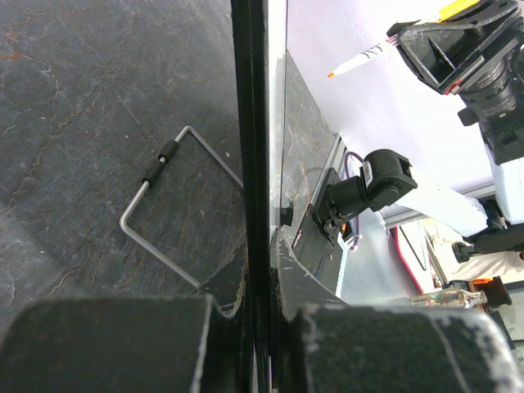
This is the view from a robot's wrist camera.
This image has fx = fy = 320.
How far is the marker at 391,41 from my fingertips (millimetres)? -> 281
